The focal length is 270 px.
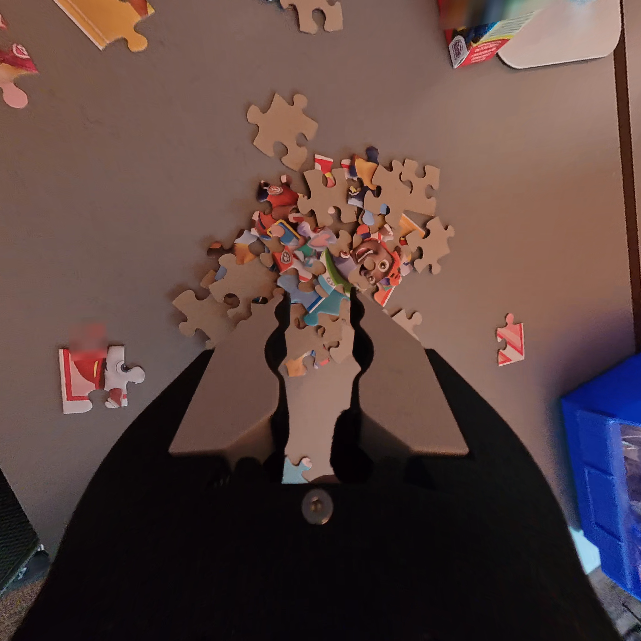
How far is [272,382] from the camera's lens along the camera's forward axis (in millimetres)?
80

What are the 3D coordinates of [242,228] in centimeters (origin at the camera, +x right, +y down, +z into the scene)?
(-5.4, -6.3, 18.4)

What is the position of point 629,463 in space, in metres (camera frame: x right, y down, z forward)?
(0.311, 0.144, 0.270)

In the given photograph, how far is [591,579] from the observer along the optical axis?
65.43 inches

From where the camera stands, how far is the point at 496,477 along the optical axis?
58 millimetres

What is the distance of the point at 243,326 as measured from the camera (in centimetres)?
10.4

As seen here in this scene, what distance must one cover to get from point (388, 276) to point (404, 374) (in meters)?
0.139

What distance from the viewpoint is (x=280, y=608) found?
3.8cm

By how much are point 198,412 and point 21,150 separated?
0.630ft

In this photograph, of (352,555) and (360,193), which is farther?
(360,193)

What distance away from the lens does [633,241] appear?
307 millimetres

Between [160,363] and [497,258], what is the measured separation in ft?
0.966

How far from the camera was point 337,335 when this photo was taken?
0.663 ft

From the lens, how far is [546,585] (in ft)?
0.135

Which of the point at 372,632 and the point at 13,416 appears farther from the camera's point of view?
the point at 13,416

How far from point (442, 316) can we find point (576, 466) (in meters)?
0.242

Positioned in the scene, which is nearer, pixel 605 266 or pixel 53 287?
pixel 53 287

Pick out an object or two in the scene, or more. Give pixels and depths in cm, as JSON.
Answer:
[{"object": "blue bin", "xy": [603, 461], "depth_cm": 25.3}]
